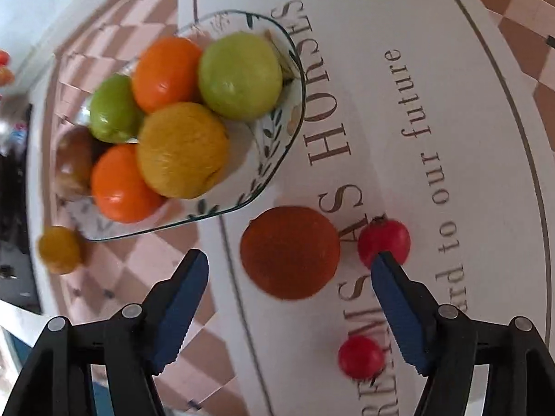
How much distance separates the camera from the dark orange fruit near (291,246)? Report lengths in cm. Roughly 13.7 centimetres.
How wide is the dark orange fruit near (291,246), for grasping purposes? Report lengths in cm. About 5.3 centimetres, judging by the image.
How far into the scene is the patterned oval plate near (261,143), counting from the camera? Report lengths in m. It's roughly 0.187 metres from the lens.
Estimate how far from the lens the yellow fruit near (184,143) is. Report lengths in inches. Around 5.8 inches.
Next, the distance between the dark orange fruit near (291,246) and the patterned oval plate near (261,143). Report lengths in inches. Best guess: 3.1 inches.
